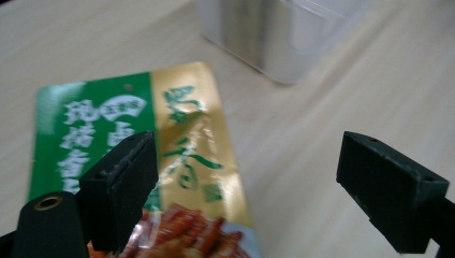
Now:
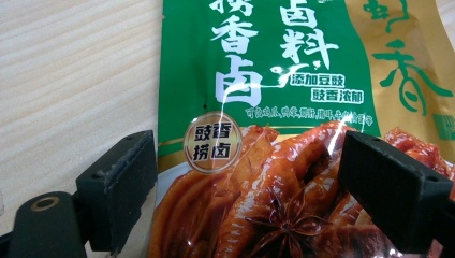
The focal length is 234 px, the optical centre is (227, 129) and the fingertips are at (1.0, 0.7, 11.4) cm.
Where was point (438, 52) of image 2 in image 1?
[218, 136]
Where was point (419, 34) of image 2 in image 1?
[205, 128]
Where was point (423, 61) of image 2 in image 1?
[202, 147]
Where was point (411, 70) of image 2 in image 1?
[189, 158]
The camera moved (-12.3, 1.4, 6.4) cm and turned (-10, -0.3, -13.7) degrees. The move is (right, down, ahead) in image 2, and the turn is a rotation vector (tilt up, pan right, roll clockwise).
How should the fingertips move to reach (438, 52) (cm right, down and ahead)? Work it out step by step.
In image 1: (218, 136)
Lens distortion: small
Corrected for the turn = (218, 136) rotated by (10, 0.3, 13.7) degrees = (223, 93)
Disparity in x = 223 − 438 = -215 px
Pixels from centre = 223 − 227 = -4 px
Depth = (focal length × move right − pixels from centre × move ahead) / disparity = (234 × (-12.3) − (-4) × 6.4) / (-215) = (-2878.2 − (-25.6)) / (-215) = -2852.6 / (-215) = 13.3 cm
Right of the camera = (x − centre x) × depth / focal length = (438 − 227) × 13.3 / 234 = 12.0 cm
Down from the camera = (y − centre y) × depth / focal length = (52 − 129) × 13.3 / 234 = -4.4 cm
Offset = (right, down, depth) − fingertips = (12.0, -4.4, 13.3) − (1.0, 0.7, 11.4) = (11.0, -5.1, 1.9) cm
Would closing now pinch that exact spot? no
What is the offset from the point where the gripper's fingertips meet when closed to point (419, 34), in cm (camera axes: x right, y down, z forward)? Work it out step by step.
In image 1: (205, 128)
Lens distortion: small
Corrected for the turn = (205, 128) rotated by (10, 0.3, 13.7) degrees = (212, 82)
Disparity in x = 212 − 419 = -207 px
Pixels from centre = 212 − 227 = -15 px
Depth = (focal length × move right − pixels from centre × move ahead) / disparity = (234 × (-12.3) − (-15) × 6.4) / (-207) = (-2878.2 − (-96)) / (-207) = -2782.2 / (-207) = 13.4 cm
Right of the camera = (x − centre x) × depth / focal length = (419 − 227) × 13.4 / 234 = 11.0 cm
Down from the camera = (y − centre y) × depth / focal length = (34 − 129) × 13.4 / 234 = -5.4 cm
Offset = (right, down, depth) − fingertips = (11.0, -5.4, 13.4) − (1.0, 0.7, 11.4) = (10.0, -6.1, 2.0) cm
Would closing now pinch that exact spot? no
